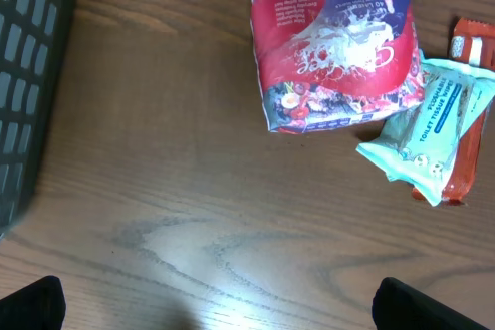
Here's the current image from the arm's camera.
- planar TCP move to the pink-red snack bag @ 337,50: 9.8cm to the right, then 5.1cm up
- planar TCP move to the orange-red packet @ 476,43: 24.0cm to the right, then 5.5cm up
- fingers to the orange-red packet @ 476,43 forward along the gripper's pointing direction: 25.4cm
- the pink-red snack bag @ 337,50 along-axis distance ahead of gripper: 21.1cm
